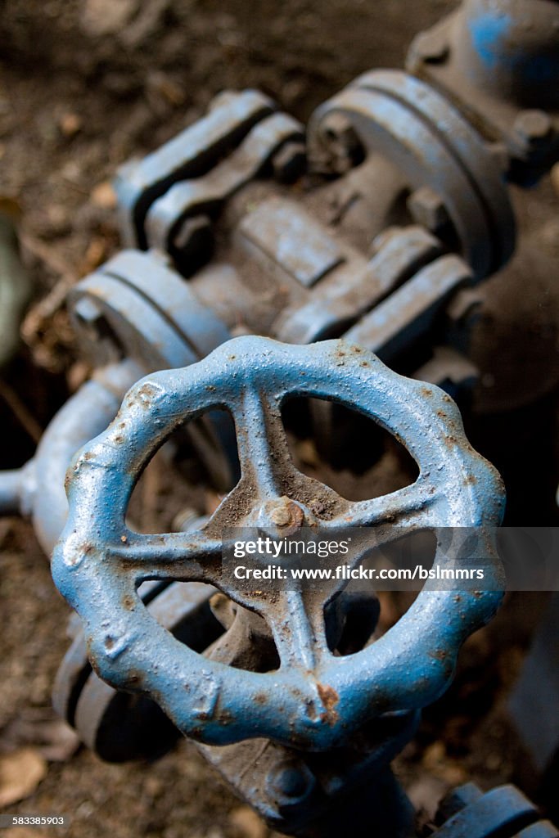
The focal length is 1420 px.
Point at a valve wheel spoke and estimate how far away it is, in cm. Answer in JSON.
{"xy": [169, 556], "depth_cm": 60.0}
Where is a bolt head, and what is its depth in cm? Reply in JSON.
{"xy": [290, 782], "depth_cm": 66.8}
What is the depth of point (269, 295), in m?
0.882
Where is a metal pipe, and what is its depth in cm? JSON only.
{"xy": [71, 439], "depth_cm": 84.6}
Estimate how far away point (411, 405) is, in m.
0.614
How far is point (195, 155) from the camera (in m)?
0.892
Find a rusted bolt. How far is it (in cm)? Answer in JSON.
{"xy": [341, 141], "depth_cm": 91.1}
